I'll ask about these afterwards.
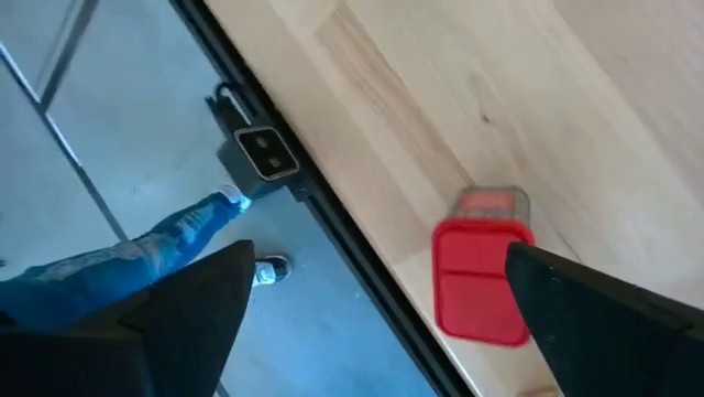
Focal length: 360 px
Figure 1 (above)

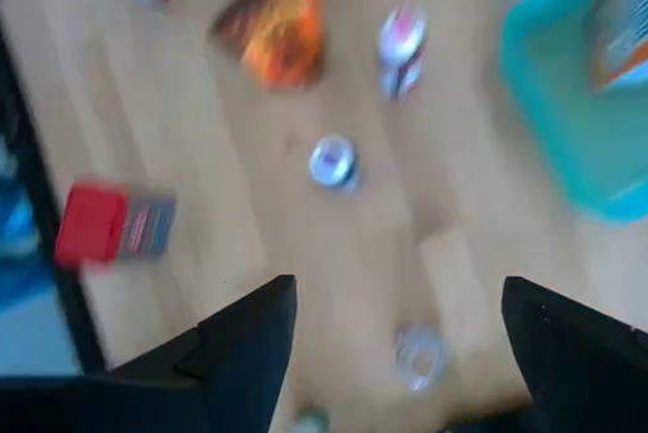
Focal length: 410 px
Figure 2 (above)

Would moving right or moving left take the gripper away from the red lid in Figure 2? Right.
